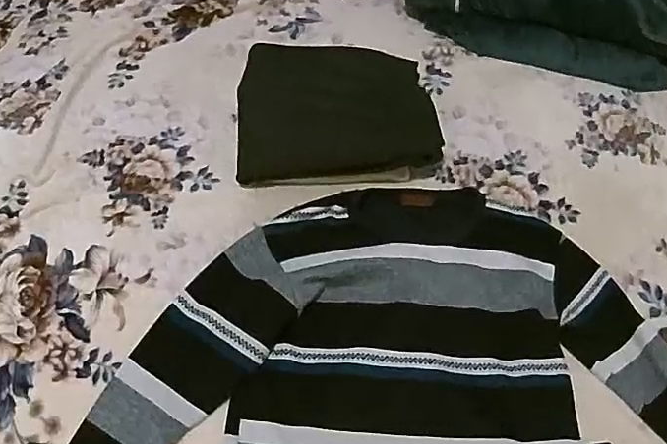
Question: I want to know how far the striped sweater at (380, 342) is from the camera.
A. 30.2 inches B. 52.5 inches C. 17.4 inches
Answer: A

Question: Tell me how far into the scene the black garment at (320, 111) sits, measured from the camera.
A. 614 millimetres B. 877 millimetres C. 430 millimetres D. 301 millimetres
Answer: B

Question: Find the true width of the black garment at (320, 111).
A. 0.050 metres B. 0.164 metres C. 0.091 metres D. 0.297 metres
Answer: D

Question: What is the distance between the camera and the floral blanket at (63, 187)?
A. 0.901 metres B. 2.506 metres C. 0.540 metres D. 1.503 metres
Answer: A

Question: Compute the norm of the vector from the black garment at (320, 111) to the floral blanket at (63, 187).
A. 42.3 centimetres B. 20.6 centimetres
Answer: A

